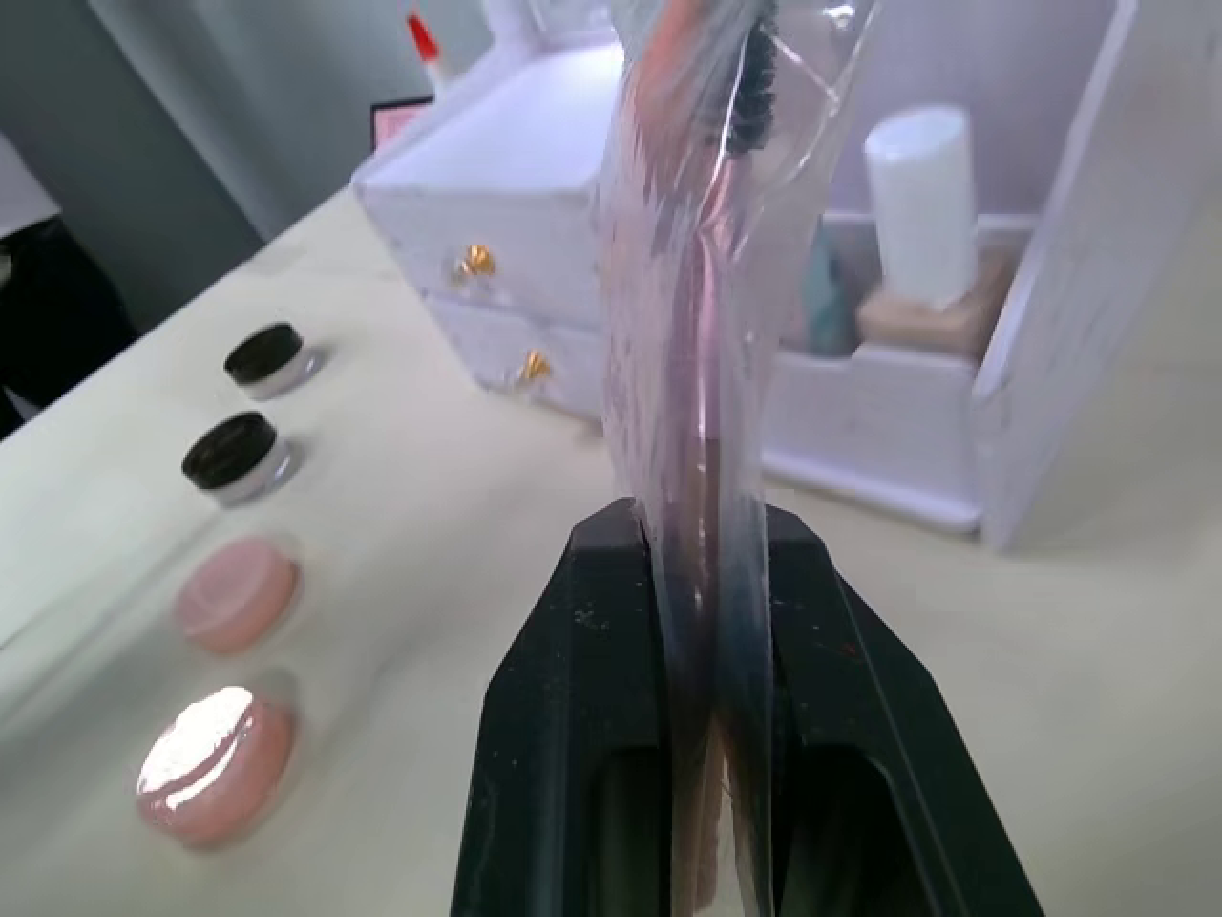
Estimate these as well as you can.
### how big is the white cap near 919,153 lengthwise
Options: 2.8 inches | 1.9 inches
1.9 inches

### will need to grip the white cap near 919,153, how wide is it
1.0 inches

### For this image, determine the depth of the white cap near 919,153.
Options: 25.7 inches | 7.2 inches | 48.7 inches | 13.6 inches
7.2 inches

